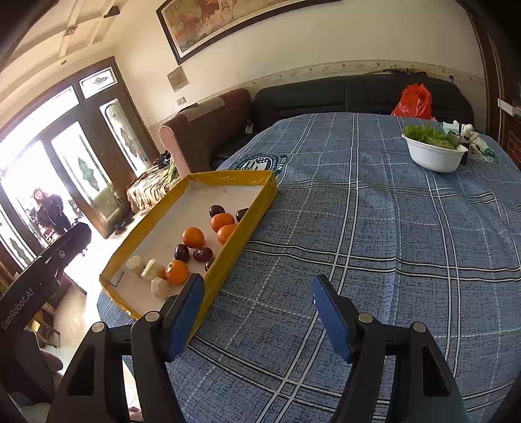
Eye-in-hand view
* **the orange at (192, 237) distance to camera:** 30 centimetres.
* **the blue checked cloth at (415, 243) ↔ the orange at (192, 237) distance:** 32 centimetres.
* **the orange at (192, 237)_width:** 3 centimetres.
